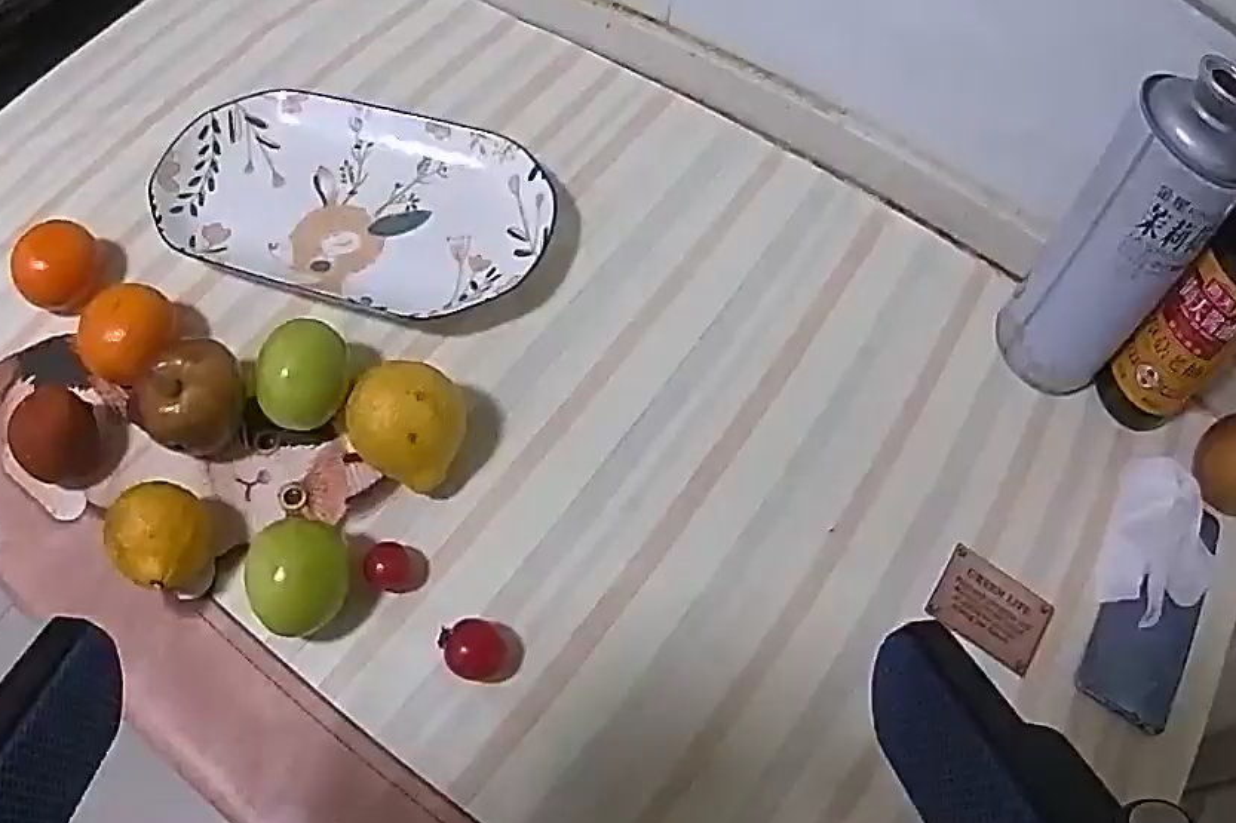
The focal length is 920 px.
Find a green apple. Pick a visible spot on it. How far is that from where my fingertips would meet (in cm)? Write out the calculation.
Where the fingertips would meet: pixel (500, 618), depth ~ 12.9 cm
Green apple: pixel (301, 371), depth ~ 49.1 cm
Forward = object depth - fingertip depth = 49.1 - 12.9 = 36.2 cm
Right of the fingertips ~ -10.5 cm
Down from the fingertips ~ -3.4 cm
Distance = sqrt(forward**2 + right**2 + down**2) = sqrt(36.2**2 + (-10.5)**2 + (-3.4)**2) = 37.8 cm
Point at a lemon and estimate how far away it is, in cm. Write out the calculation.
Pixel: (405, 423)
Edges: (349, 391), (463, 448)
Apparent size = sqrt((463 - 349)**2 + (448 - 391)**2) = 127 px
Physical size ~ 6.6 cm
Distance from the camera = focal length * physical size / apparent size = 920 * 6.6 / 127 = 47.8 cm
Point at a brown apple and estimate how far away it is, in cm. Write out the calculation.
Pixel: (190, 393)
Edges: (157, 440), (235, 356)
Apparent size = sqrt((235 - 157)**2 + (440 - 356)**2) = 115 px
Physical size ~ 6.4 cm
Distance from the camera = focal length * physical size / apparent size = 920 * 6.4 / 115 = 51.2 cm
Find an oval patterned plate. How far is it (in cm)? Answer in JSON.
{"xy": [361, 205], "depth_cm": 60.4}
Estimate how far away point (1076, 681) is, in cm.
42.5
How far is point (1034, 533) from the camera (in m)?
0.476
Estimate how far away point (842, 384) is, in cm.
53.1
